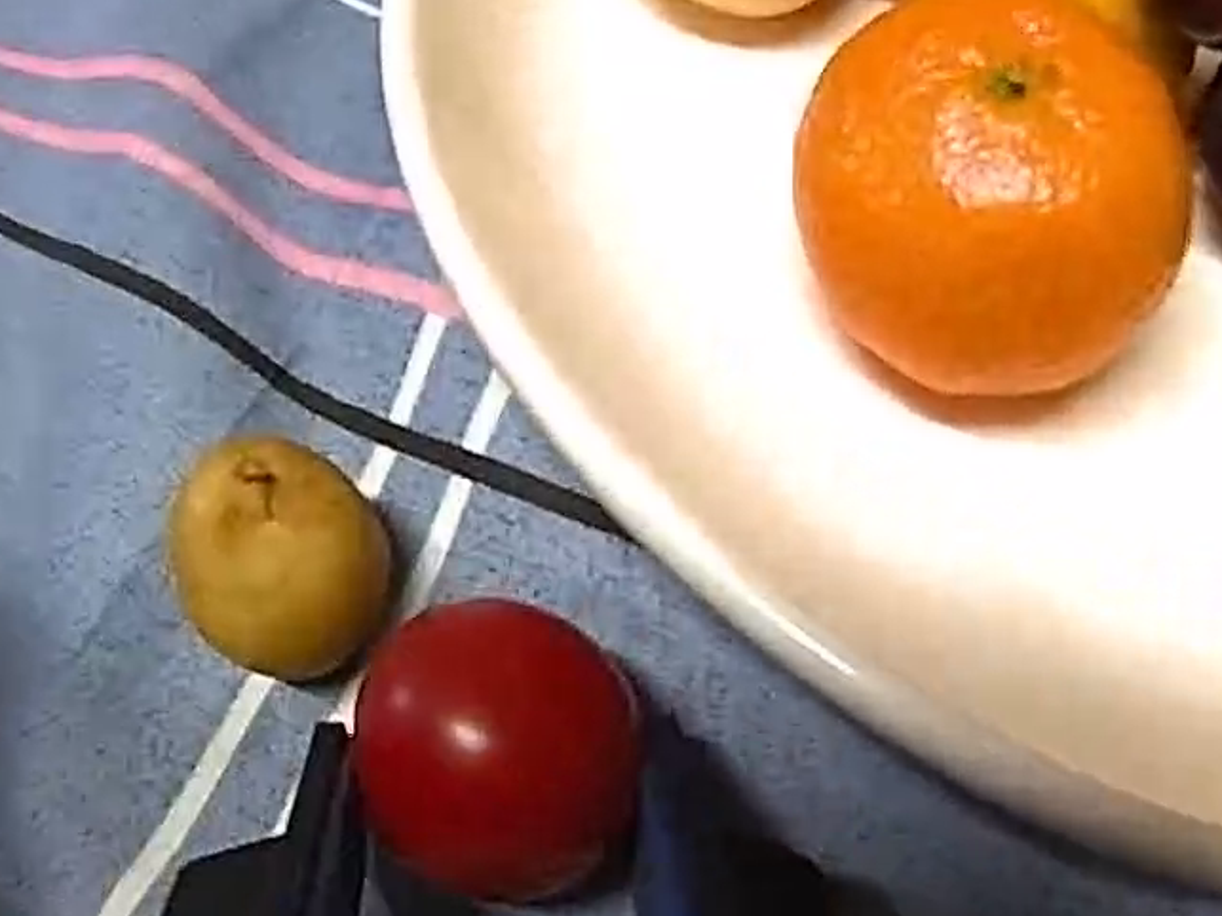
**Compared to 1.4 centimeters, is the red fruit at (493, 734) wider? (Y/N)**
Y

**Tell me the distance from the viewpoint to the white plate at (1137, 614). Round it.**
12 centimeters

